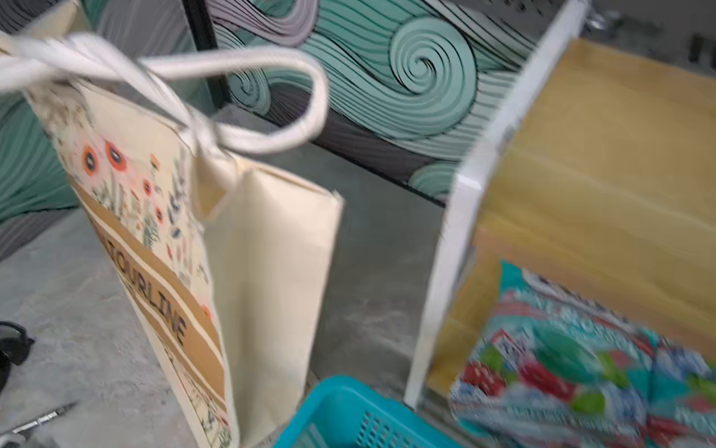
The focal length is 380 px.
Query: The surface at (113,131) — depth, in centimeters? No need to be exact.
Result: 32 centimeters
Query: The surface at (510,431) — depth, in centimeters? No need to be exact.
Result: 25 centimeters
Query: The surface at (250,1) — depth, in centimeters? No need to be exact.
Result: 66 centimeters
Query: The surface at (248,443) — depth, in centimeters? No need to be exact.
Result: 40 centimeters
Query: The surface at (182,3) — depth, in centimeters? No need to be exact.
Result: 71 centimeters
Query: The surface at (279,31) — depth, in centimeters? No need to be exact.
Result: 66 centimeters
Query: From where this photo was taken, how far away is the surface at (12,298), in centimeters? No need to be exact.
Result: 52 centimeters
